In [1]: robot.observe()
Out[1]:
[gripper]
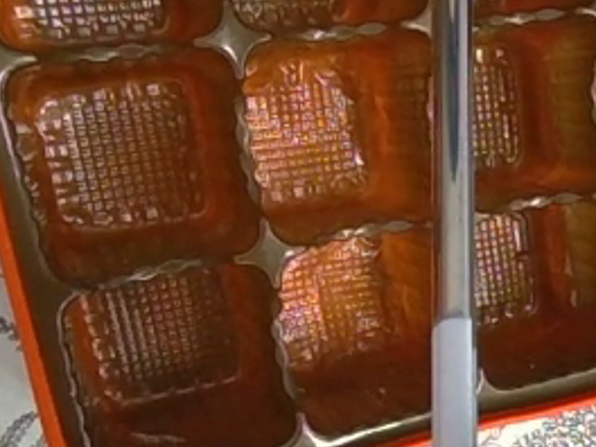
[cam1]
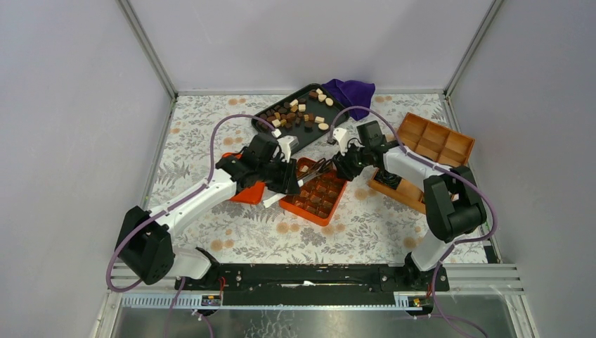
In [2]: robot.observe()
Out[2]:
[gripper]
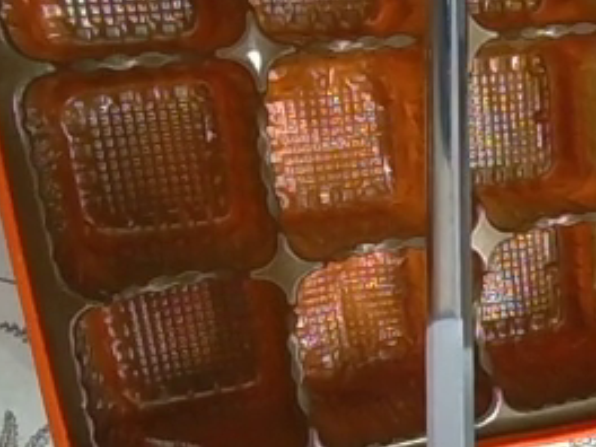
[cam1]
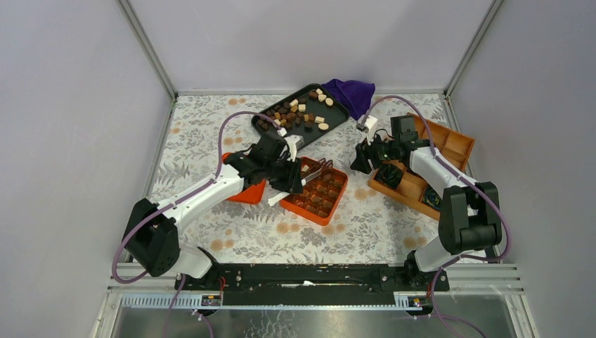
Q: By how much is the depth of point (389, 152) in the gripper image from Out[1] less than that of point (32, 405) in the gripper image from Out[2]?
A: 3.6 centimeters
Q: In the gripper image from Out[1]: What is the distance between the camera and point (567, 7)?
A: 23.3 centimeters
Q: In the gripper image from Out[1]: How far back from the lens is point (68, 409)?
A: 20.2 centimeters
